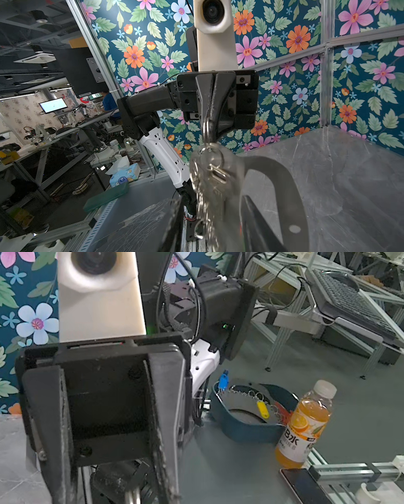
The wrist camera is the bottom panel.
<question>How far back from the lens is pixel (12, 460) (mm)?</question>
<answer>599 mm</answer>
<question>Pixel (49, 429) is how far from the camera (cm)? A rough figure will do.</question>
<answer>15 cm</answer>
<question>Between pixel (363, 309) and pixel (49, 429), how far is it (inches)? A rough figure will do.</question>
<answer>28 in</answer>
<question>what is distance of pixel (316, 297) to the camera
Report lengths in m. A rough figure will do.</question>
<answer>0.70 m</answer>
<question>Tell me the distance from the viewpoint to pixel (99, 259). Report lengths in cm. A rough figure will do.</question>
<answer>16 cm</answer>
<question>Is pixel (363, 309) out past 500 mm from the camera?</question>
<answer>yes</answer>
